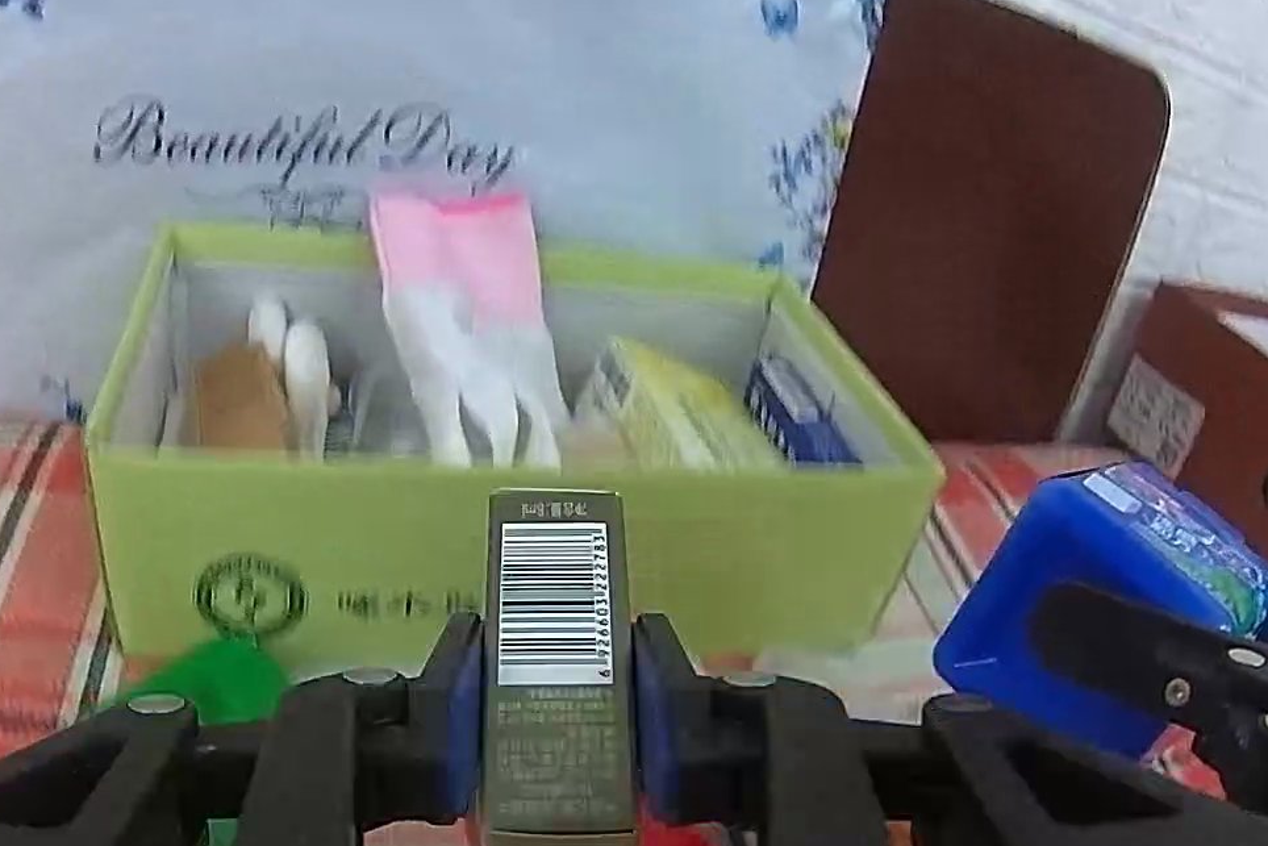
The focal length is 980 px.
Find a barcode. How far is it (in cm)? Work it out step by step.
Position in the image: (560, 667)
Edges: (497, 604), (609, 604)
Span in the image = 609 - 497 = 112 px
True span: about 1.6 cm
Depth = focal length * true span / span in the image = 980 * 1.6 / 112 = 14.0 cm
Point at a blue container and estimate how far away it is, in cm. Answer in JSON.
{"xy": [1034, 559], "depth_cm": 18.3}
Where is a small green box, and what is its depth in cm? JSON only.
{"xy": [219, 674], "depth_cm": 27.8}
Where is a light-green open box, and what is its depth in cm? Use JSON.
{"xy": [784, 562], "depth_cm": 32.5}
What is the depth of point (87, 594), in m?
0.316
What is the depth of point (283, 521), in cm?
27.5
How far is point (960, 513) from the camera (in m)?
0.456
